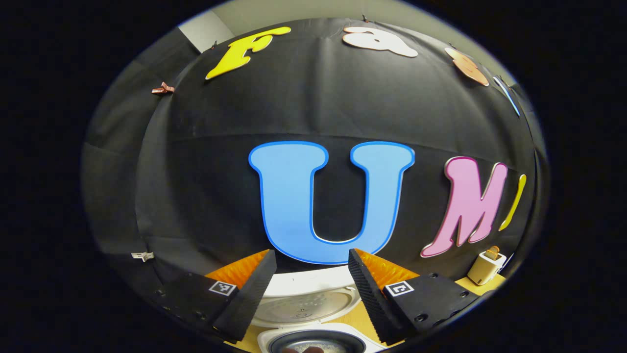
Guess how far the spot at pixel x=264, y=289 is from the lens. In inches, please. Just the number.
3.7

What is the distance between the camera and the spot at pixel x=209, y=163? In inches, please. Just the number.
12.8

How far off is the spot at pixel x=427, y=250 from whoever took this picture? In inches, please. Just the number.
11.3

